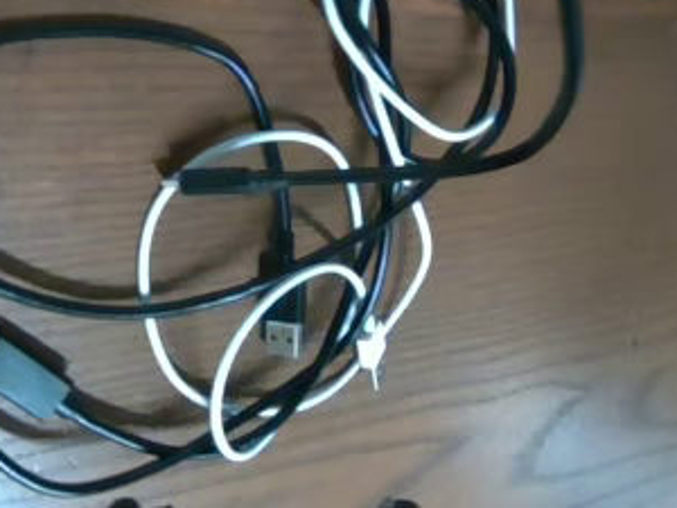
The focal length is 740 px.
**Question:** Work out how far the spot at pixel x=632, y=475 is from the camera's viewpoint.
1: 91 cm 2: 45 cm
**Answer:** 2

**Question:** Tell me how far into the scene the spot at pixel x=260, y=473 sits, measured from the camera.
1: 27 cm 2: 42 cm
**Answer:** 1

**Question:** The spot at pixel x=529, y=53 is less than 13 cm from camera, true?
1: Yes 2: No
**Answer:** 2

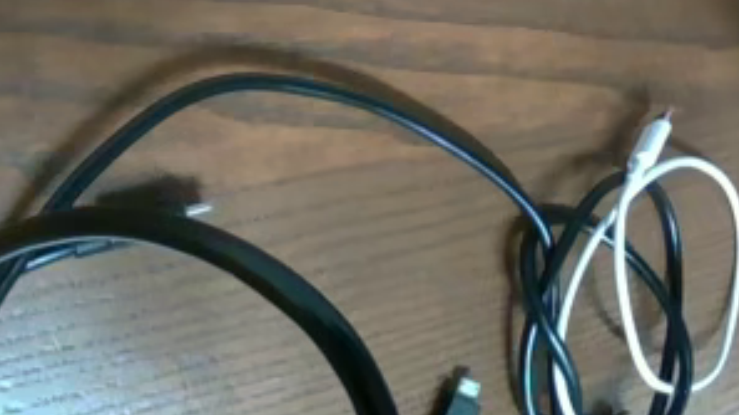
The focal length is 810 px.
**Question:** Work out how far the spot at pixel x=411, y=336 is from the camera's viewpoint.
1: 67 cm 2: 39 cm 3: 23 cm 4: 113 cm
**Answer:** 3

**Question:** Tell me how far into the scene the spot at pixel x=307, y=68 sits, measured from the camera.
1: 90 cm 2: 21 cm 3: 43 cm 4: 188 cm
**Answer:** 2

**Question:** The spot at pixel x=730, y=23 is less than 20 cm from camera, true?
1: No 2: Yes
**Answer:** 1

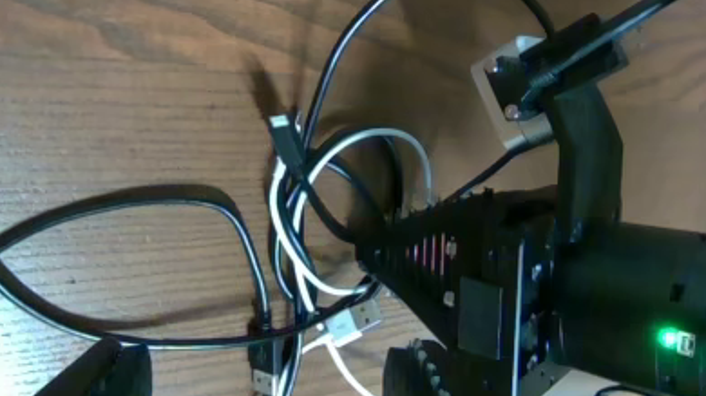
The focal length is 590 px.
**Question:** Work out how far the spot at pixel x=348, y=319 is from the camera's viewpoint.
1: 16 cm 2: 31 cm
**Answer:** 2

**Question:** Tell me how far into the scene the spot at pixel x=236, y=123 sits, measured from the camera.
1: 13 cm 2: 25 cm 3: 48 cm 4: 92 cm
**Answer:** 2

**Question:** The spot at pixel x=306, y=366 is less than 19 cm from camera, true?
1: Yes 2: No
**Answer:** 2

